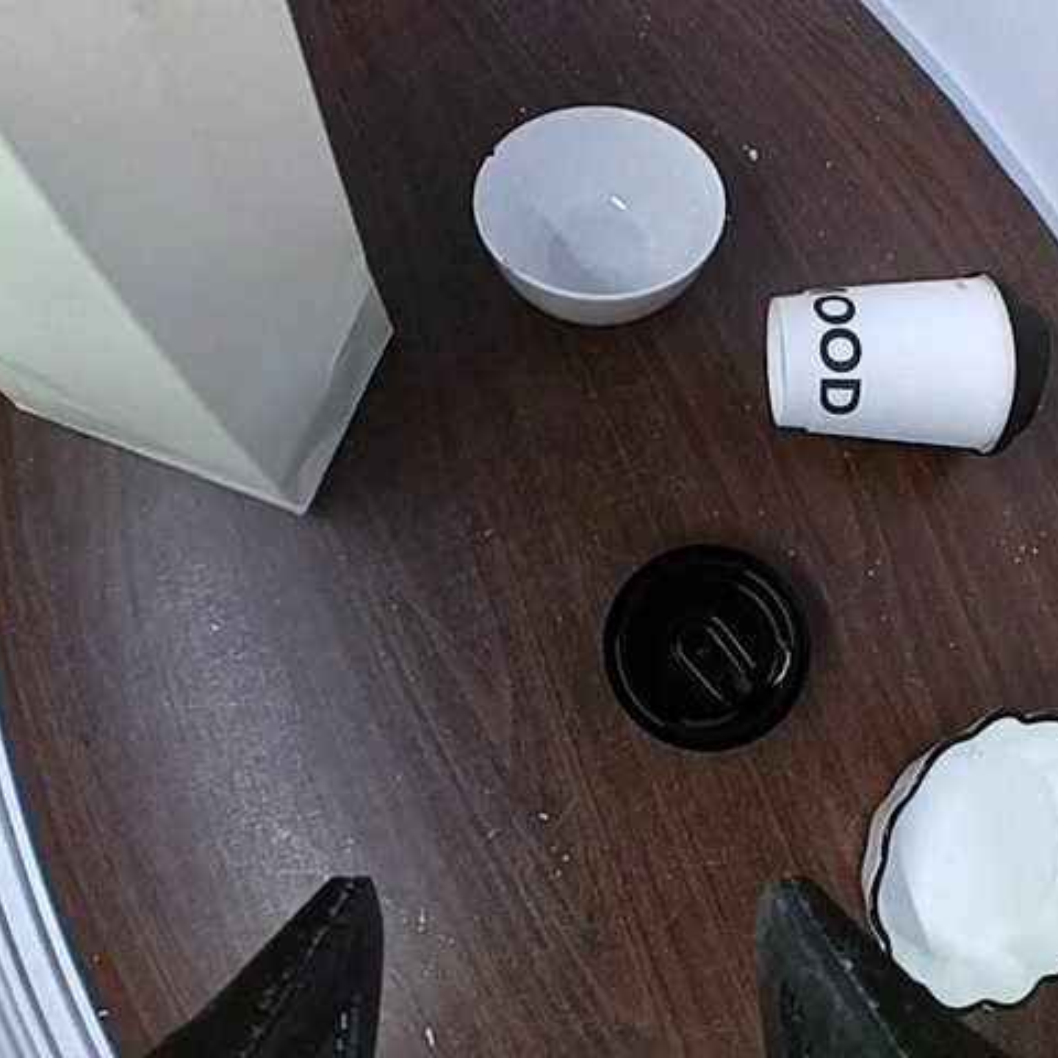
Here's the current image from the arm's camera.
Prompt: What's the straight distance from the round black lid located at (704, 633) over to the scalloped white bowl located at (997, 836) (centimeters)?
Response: 18.2

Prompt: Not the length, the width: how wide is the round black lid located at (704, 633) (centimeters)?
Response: 8.8

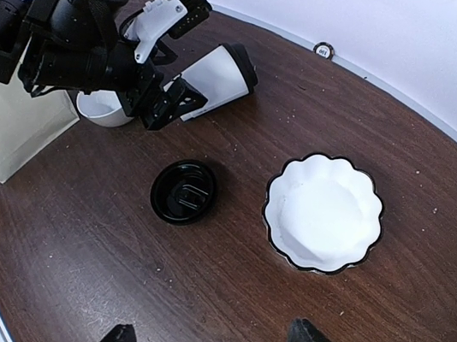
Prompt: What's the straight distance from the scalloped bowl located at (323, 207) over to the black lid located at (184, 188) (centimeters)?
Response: 18.0

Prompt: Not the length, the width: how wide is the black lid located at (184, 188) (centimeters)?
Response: 8.6

